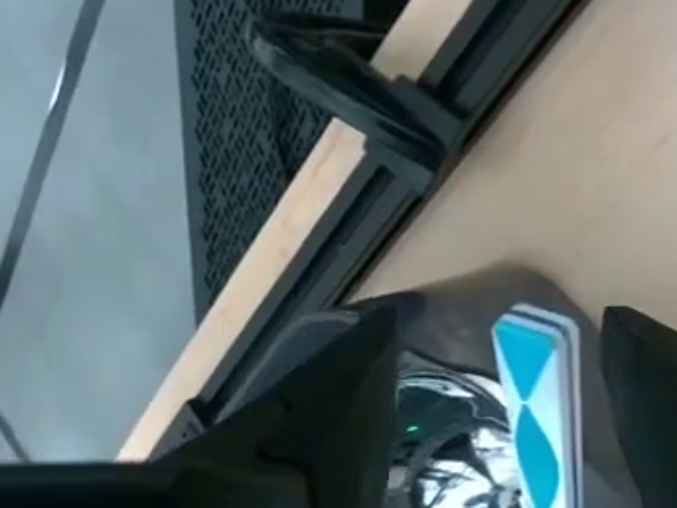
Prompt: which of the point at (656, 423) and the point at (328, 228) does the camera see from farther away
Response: My answer is the point at (328, 228).

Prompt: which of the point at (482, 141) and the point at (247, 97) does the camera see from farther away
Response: My answer is the point at (247, 97).

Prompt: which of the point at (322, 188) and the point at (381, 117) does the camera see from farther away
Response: My answer is the point at (322, 188).

